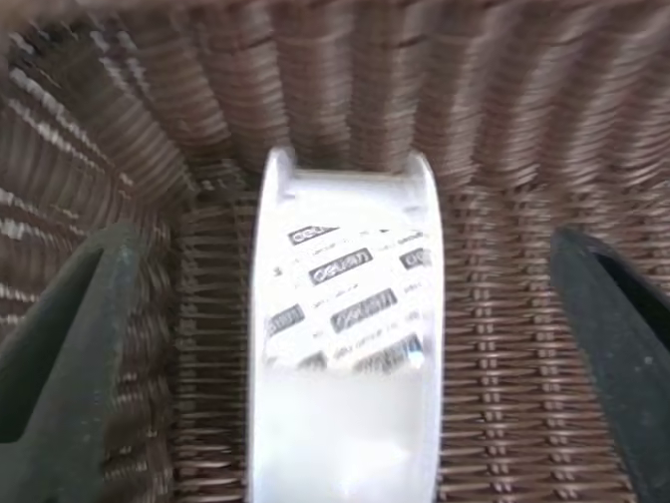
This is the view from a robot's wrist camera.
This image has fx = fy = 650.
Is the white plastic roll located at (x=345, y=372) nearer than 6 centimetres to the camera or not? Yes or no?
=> no
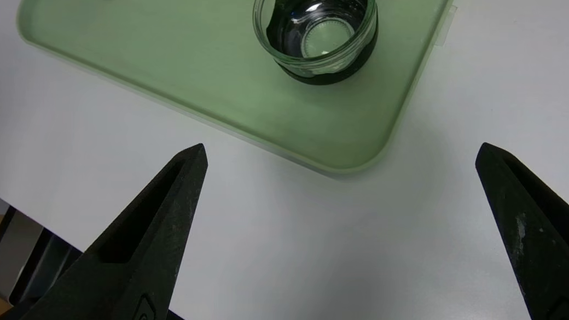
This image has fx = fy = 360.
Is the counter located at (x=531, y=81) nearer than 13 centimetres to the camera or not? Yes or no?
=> no
